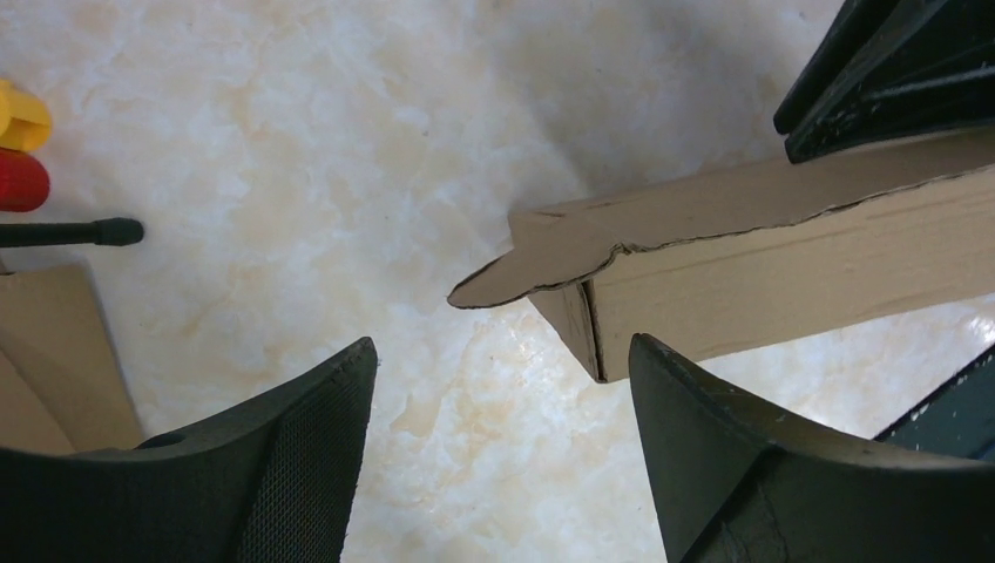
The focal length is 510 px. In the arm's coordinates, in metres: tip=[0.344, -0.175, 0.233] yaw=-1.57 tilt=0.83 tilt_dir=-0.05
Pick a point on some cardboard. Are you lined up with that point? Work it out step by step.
Cardboard: at (758, 255)
Where the gripper would land if lowered straight down: (487, 297)
Error right in the image ≈ 0.091 m
Error up in the image ≈ 0.028 m
Image right, in the arm's axes = (cos(yaw), sin(yaw)) = (cos(-1.57), sin(-1.57)) = (0.001, -1.000)
Image up, in the arm's axes = (-sin(yaw), cos(yaw)) = (1.000, 0.001)
Move = error right × image right + error up × image up = 0.091 × (0.001, -1.000) + 0.028 × (1.000, 0.001) = (0.028, -0.091) m
Target = tip + move = (0.344, -0.175) + (0.028, -0.091) = (0.372, -0.266) m
Length of the move = √(0.028² + (-0.091)²) = 0.095 m
Lined up (within 0.02 m)? 0.095 ≥ 0.02, so no
